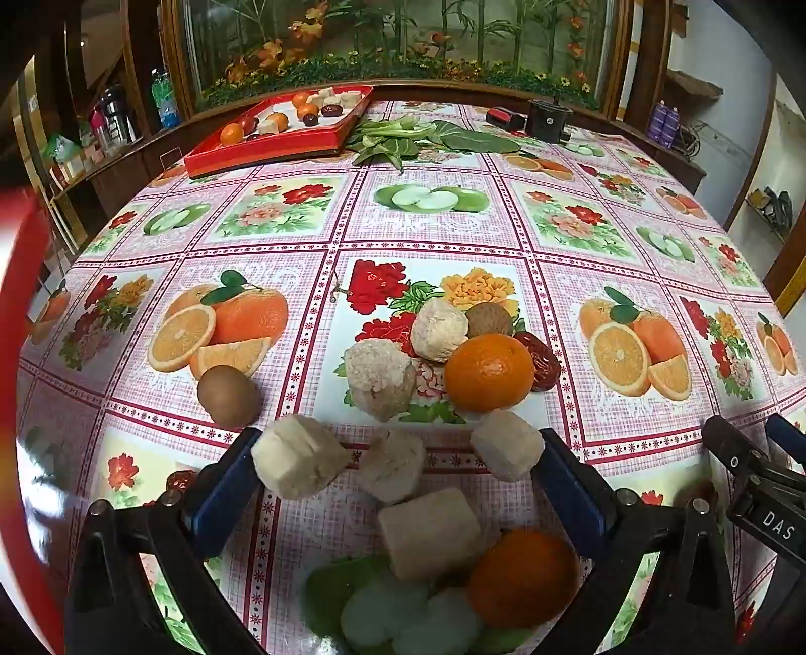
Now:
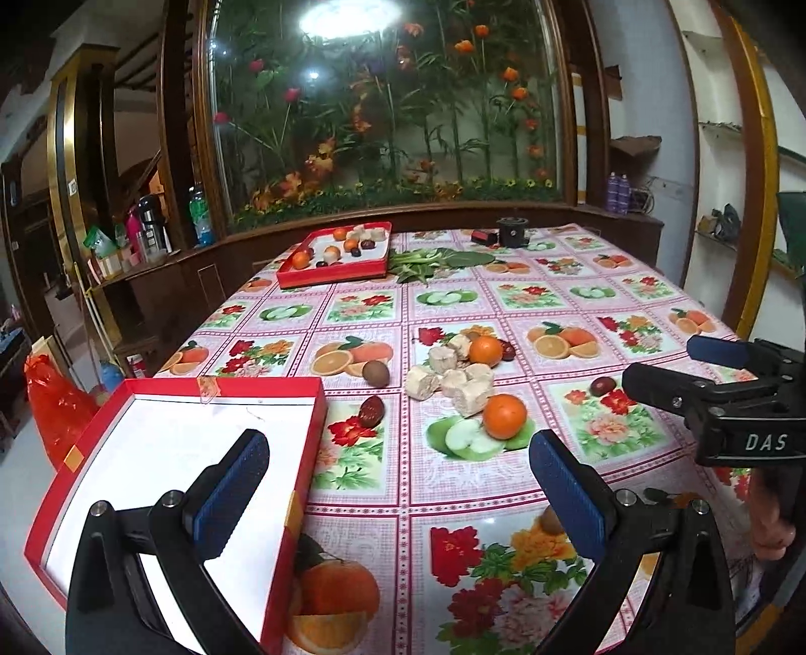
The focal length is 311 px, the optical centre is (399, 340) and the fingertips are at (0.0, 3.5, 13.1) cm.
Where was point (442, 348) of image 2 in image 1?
[384, 347]
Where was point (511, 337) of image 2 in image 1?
[547, 317]
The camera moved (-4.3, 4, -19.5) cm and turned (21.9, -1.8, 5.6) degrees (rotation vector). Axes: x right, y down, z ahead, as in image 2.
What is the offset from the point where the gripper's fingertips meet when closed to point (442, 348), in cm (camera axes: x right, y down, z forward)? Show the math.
Match in image 1: (384, 347)
Lens distortion: small
Without the rotation = (384, 347) rotated by (-21.9, 1.8, -5.6) degrees = (400, 474)
Parallax in y = 474 - 348 = 126 px
Pixels from centre = 474 - 340 = 134 px
Depth = (focal length · move down - pixels from centre · move ahead) / parallax = (311 · 4 - 134 · (-19.5)) / 126 = (1244 - (-2613)) / 126 = 3857 / 126 = 30.6 cm
Right of the camera = (x - centre x) · depth / focal length = (442 - 399) · 30.6 / 311 = 4.2 cm
Down from the camera = (y - centre y) · depth / focal length = (348 - 340) · 30.6 / 311 = 0.8 cm
Offset = (right, down, depth) - fingertips = (4.2, 0.8, 30.6) - (0.0, 3.5, 13.1) = (4.2, -2.7, 17.5) cm
Would closing now pinch that exact spot? no
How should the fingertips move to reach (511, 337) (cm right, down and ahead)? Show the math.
Match in image 1: (547, 317)
Lens distortion: small
Without the rotation = (547, 317) rotated by (-21.9, 1.8, -5.6) degrees = (568, 423)
Parallax in y = 423 - 337 = 86 px
Pixels from centre = 423 - 340 = 83 px
Depth = (focal length · move down - pixels from centre · move ahead) / parallax = (311 · 4 - 83 · (-19.5)) / 86 = (1244 - (-1618.5)) / 86 = 2862.5 / 86 = 33.3 cm
Right of the camera ≈ 12.5 cm
Down from the camera ≈ -0.4 cm
Offset = (right, down, depth) - fingertips = (12.5, -0.4, 33.3) - (0.0, 3.5, 13.1) = (12.5, -3.9, 20.2) cm
Would closing now pinch that exact spot? no
